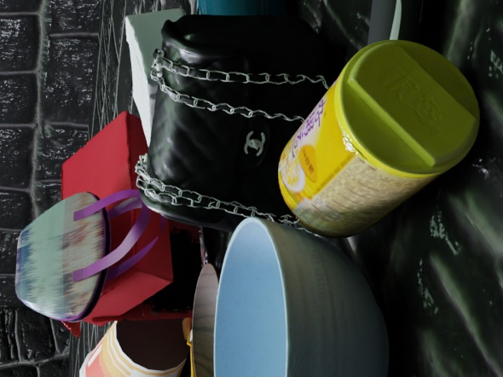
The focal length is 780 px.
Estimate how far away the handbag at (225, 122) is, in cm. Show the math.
Endpoints: (232, 16), (232, 230)
Actual size ≈ 14.9 cm
Size in the image = 230 - 16 = 214 px
Distance from the camera = focal length × actual size / size in the image = 780 × 14.9 / 214 = 54.3 cm
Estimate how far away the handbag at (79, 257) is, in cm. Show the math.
Endpoints: (135, 190), (25, 306)
Actual size ≈ 15.7 cm
Size in the image = √((135 - 25)² + (306 - 190)²) = 160 px
Distance from the camera = focal length × actual size / size in the image = 780 × 15.7 / 160 = 76.5 cm
